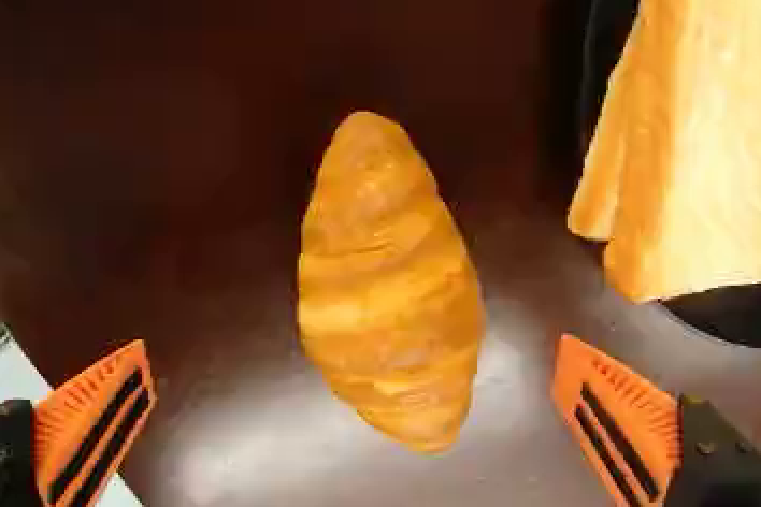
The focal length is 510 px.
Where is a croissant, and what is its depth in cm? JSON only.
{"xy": [390, 310], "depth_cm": 16.8}
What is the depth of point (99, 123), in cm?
17.6
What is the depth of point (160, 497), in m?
0.236
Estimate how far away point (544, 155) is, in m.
0.200
